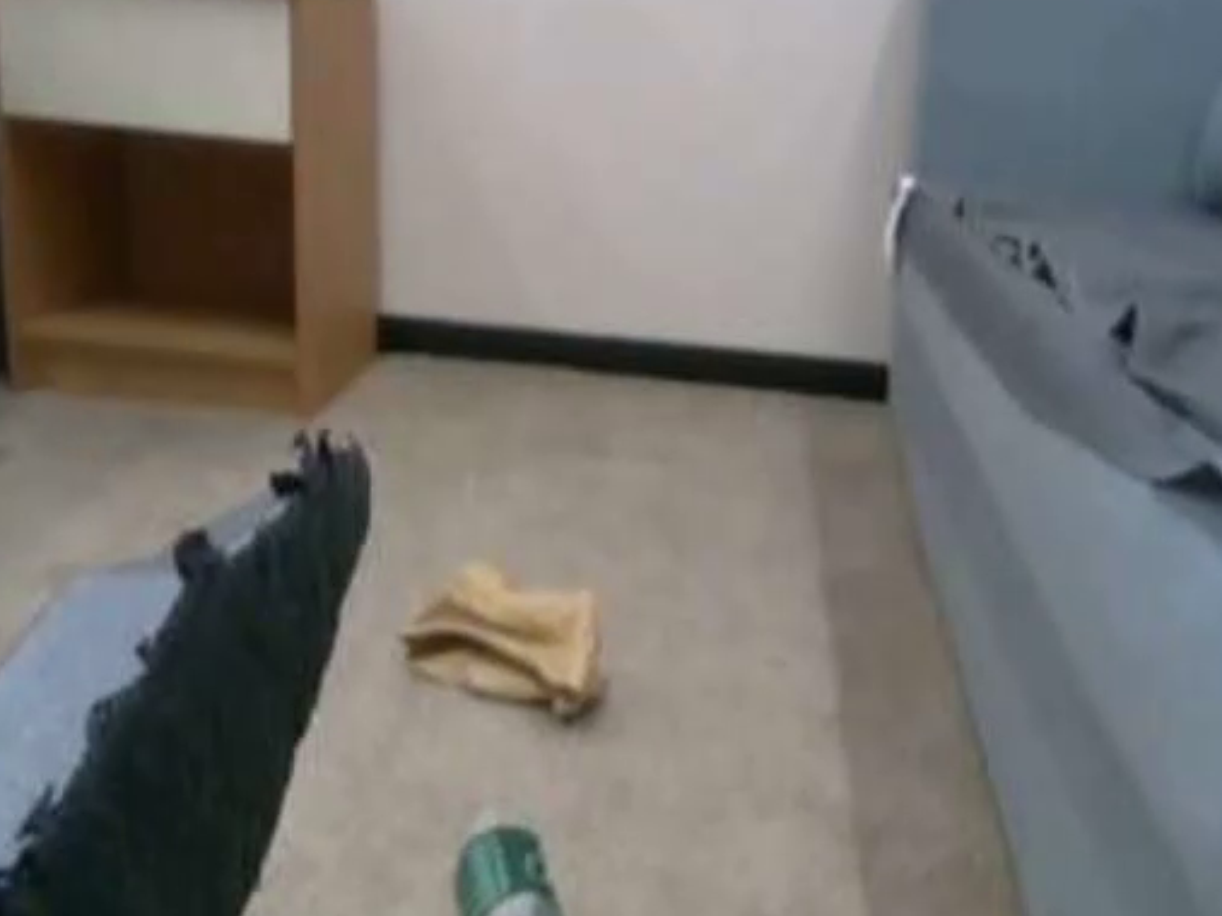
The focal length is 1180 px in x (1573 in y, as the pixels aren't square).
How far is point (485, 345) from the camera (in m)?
1.897
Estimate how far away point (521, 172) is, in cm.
184.2
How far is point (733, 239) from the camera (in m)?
1.859
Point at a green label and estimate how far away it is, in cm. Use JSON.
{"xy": [504, 864], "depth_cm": 70.8}
